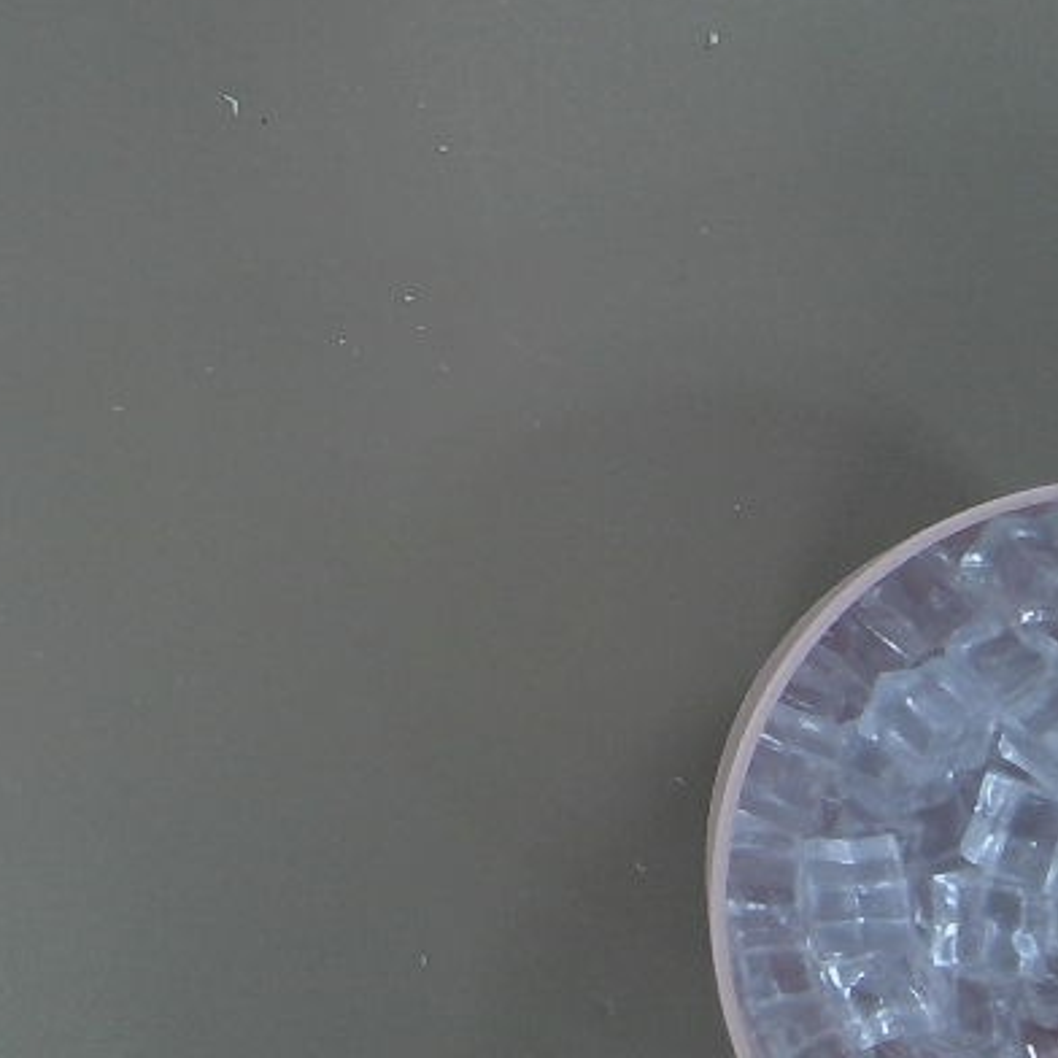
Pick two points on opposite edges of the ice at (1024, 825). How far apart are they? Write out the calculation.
Actual size ≈ 2.3 cm
Edge pixels: (1002, 876), (1039, 792)
Size in the image = sqrt((1039 - 1002)^2 + (876 - 792)^2) = 92 px
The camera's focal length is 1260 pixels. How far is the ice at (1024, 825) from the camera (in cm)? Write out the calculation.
Depth = focal length * actual size / size in the image = 1260 * 2.3 / 92 = 31.5 cm
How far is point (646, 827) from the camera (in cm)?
37.9
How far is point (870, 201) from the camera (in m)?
0.391
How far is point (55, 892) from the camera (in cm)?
38.5
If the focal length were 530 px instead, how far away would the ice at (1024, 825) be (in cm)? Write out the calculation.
Depth = focal length * actual size / size in the image = 530 * 2.3 / 92 = 13.2 cm
